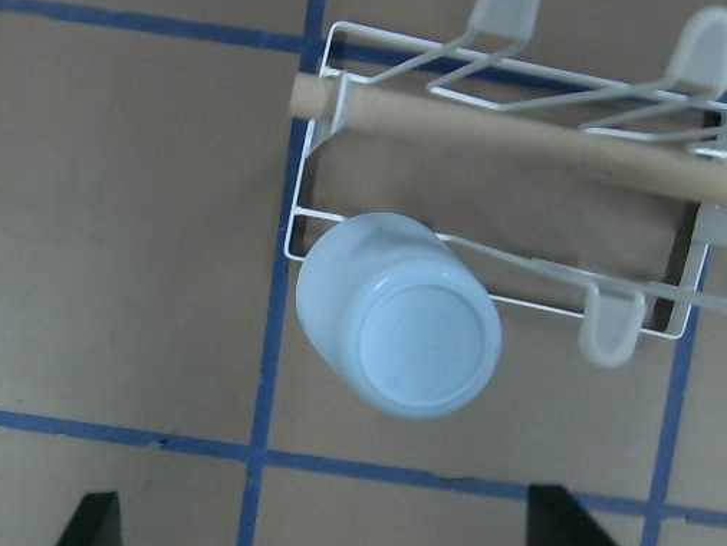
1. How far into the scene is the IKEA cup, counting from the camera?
The camera is 0.224 m from the IKEA cup.
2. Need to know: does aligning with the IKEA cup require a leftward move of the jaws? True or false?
false
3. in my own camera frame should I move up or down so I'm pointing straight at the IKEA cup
That's a move up.
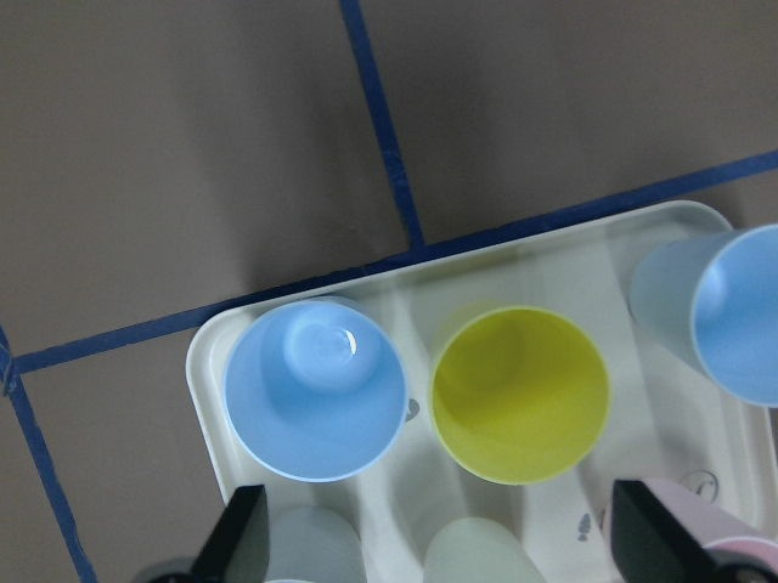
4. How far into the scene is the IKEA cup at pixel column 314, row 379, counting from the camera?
The camera is 0.304 m from the IKEA cup at pixel column 314, row 379.
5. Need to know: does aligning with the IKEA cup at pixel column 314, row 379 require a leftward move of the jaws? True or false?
true
